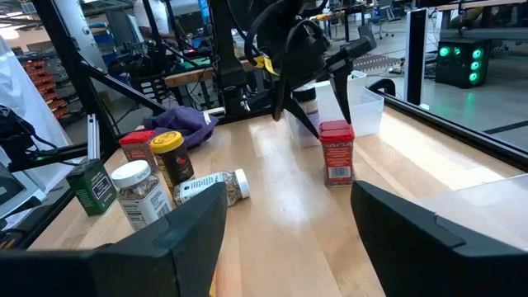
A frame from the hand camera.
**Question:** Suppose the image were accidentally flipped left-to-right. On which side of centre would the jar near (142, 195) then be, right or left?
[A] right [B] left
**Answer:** A

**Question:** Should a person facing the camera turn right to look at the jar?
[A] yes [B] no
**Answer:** A

